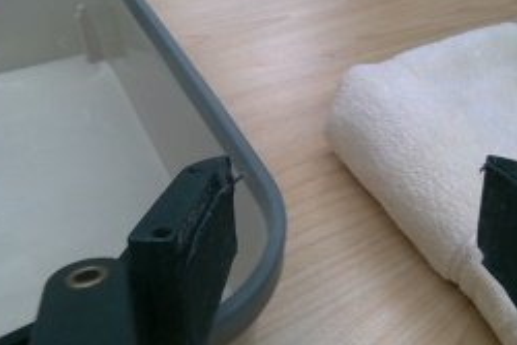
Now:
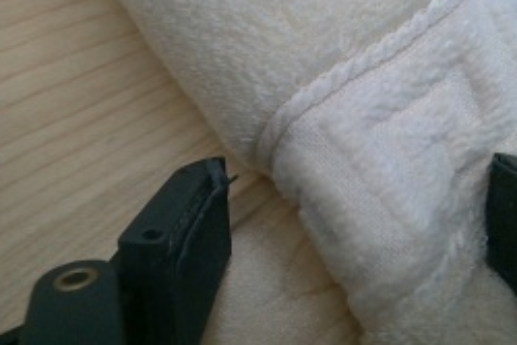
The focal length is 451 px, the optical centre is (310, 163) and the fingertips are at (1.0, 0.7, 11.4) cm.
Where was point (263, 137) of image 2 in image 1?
[456, 258]
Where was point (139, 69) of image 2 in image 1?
[371, 228]
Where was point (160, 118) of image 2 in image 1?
[385, 256]
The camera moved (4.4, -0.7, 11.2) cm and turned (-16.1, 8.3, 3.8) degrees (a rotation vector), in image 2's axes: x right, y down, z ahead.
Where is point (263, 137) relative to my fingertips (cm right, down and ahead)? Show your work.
In image 1: (456, 258)
Lens distortion: small
Without the rotation = (456, 258) rotated by (16.1, -8.3, -3.8) degrees = (386, 121)
Disparity in x = 386 - 263 = 123 px
Pixels from centre = 386 - 310 = 76 px
Depth = (focal length * move right - pixels from centre * move ahead) / disparity = (451 * 4.4 - 76 * 11.2) / 123 = (1984.4 - 851.2) / 123 = 1133.2 / 123 = 9.2 cm
Right of the camera = (x - centre x) * depth / focal length = (263 - 310) * 9.2 / 451 = -1.0 cm
Down from the camera = (y - centre y) * depth / focal length = (137 - 163) * 9.2 / 451 = -0.5 cm
From the fingertips = (right, down, depth) - fingertips = (-1.0, -0.5, 9.2) - (1.0, 0.7, 11.4) = (-2.0, -1.2, -2.2) cm
Would closing now pinch that exact spot? no
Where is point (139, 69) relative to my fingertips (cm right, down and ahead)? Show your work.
In image 1: (371, 228)
Lens distortion: small
Without the rotation = (371, 228) rotated by (16.1, -8.3, -3.8) degrees = (305, 98)
Disparity in x = 305 - 139 = 166 px
Pixels from centre = 305 - 310 = -5 px
Depth = (focal length * move right - pixels from centre * move ahead) / disparity = (451 * 4.4 - (-5) * 11.2) / 166 = (1984.4 - (-56)) / 166 = 2040.4 / 166 = 12.3 cm
Right of the camera = (x - centre x) * depth / focal length = (139 - 310) * 12.3 / 451 = -4.7 cm
Down from the camera = (y - centre y) * depth / focal length = (69 - 163) * 12.3 / 451 = -2.6 cm
From the fingertips = (right, down, depth) - fingertips = (-4.7, -2.6, 12.3) - (1.0, 0.7, 11.4) = (-5.7, -3.3, 0.9) cm
Would closing now pinch that exact spot? no
